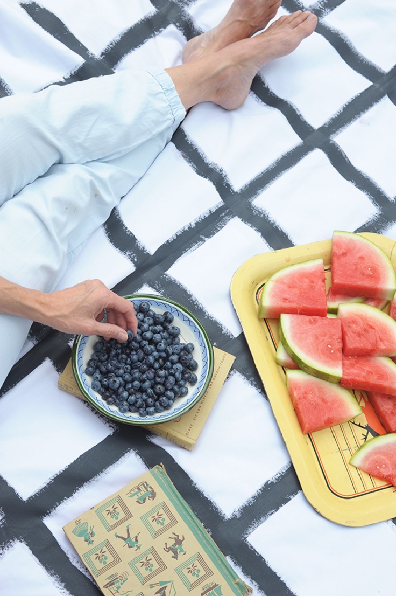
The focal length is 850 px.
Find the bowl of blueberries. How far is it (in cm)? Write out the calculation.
Pixel: (147, 365)
Opposite edges: (83, 394), (207, 337)
Span in the image = sqrt((207 - 83)^2 + (394 - 337)^2) = 136 px
True span ≈ 17.6 cm
Distance = focal length * true span / span in the image = 850 * 17.6 / 136 = 110.0 cm
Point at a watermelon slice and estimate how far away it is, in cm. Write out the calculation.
Pixel: (319, 401)
Opposite edges: (286, 385), (352, 417)
Span in the image = sqrt((352 - 286)^2 + (417 - 385)^2) = 73 px
True span ≈ 9.6 cm
Distance = focal length * true span / span in the image = 850 * 9.6 / 73 = 111.8 cm
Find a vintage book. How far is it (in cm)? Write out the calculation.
Pixel: (184, 422)
Opposite edges: (59, 388), (212, 404)
Span in the image = sqrt((212 - 59)^2 + (404 - 388)^2) = 154 px
True span ≈ 20.2 cm
Distance = focal length * true span / span in the image = 850 * 20.2 / 154 = 111.5 cm
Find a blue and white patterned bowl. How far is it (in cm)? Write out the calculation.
Pixel: (185, 337)
Opposite edges: (82, 392), (209, 341)
Span in the image = sqrt((209 - 82)^2 + (392 - 341)^2) = 137 px
True span ≈ 17.6 cm
Distance = focal length * true span / span in the image = 850 * 17.6 / 137 = 109.2 cm
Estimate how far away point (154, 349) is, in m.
1.090
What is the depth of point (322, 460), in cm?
111.2
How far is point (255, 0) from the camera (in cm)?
127.0
